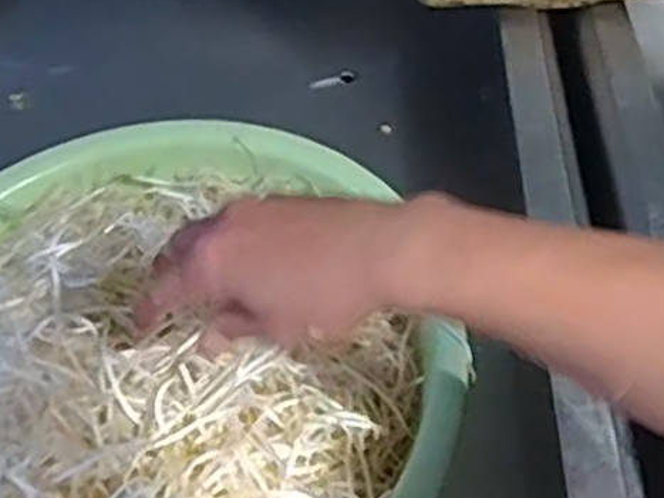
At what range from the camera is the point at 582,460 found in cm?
55.2

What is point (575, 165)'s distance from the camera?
0.69 m

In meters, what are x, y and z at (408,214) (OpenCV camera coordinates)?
(0.033, -0.015, 0.366)

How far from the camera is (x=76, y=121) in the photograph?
44.13 inches

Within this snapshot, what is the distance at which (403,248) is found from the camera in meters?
0.35

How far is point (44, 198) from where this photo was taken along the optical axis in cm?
68.0

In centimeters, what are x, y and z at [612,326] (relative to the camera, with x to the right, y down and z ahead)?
(10.6, 2.8, 33.0)

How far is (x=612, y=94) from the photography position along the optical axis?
2.381ft

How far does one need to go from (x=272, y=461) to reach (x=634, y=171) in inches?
13.84

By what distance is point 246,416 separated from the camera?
1.844 feet

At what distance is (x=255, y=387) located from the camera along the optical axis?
57.7 cm

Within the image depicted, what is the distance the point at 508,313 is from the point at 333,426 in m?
0.25

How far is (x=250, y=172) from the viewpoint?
0.70 meters

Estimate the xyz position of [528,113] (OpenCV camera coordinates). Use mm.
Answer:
(165, -113, 717)
